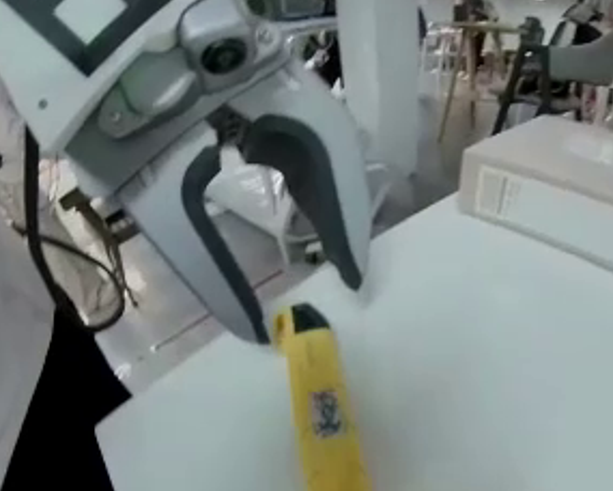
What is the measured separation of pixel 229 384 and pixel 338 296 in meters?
0.093

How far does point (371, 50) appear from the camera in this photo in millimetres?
1263

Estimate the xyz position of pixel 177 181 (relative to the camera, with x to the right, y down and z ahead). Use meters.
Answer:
(-0.054, -0.028, 0.141)

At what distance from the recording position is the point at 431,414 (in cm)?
13.3

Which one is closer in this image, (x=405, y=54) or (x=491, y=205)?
(x=491, y=205)

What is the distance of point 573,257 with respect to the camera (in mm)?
205

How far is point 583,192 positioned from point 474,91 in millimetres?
2624

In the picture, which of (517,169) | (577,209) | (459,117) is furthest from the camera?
(459,117)

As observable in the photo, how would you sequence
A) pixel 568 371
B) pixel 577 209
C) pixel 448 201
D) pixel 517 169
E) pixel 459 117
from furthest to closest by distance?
pixel 459 117 > pixel 448 201 > pixel 517 169 > pixel 577 209 > pixel 568 371

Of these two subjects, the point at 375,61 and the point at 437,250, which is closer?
the point at 437,250

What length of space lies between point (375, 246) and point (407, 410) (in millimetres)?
145

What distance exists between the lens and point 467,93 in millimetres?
2328

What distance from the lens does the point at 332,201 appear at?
6.26 inches

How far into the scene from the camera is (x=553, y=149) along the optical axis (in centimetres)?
24.9

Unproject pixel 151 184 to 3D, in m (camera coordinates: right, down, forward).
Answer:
(-0.065, -0.028, 0.139)

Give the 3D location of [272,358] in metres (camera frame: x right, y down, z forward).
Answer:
(-0.022, 0.065, 0.185)

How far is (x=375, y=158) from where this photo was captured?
1.485 metres

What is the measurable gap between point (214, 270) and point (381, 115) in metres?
1.414

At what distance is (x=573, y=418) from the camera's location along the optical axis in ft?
0.356

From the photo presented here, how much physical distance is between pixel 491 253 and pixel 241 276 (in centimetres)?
18.6

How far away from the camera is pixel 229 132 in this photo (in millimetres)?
153

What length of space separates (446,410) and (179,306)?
1503mm

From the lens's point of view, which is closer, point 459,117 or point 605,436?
point 605,436
